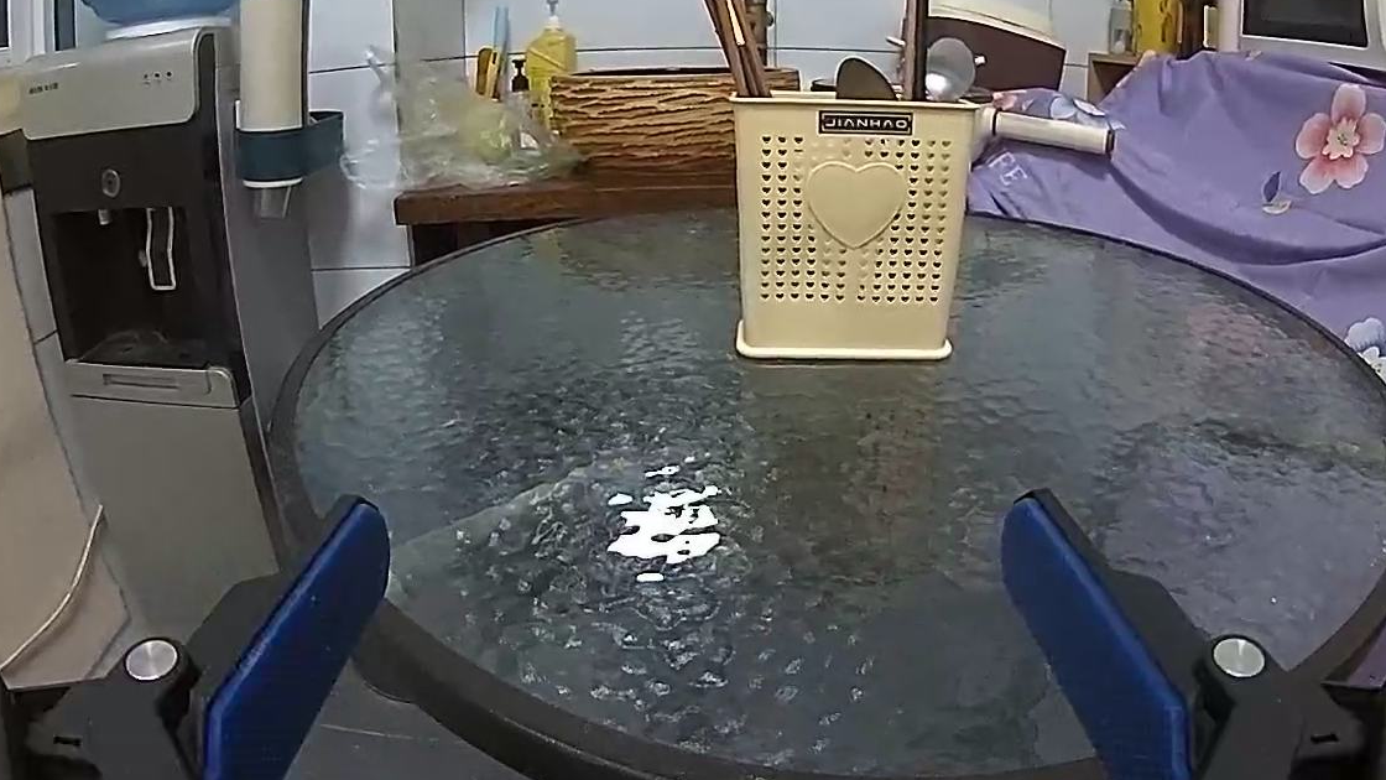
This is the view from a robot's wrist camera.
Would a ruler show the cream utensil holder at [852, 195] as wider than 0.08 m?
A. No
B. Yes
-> B.
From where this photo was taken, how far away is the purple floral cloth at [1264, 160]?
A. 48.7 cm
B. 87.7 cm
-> B.
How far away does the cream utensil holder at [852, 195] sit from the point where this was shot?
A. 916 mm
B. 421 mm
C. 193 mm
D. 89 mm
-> B.
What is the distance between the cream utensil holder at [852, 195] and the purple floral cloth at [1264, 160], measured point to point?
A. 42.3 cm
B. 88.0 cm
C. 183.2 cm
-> B.
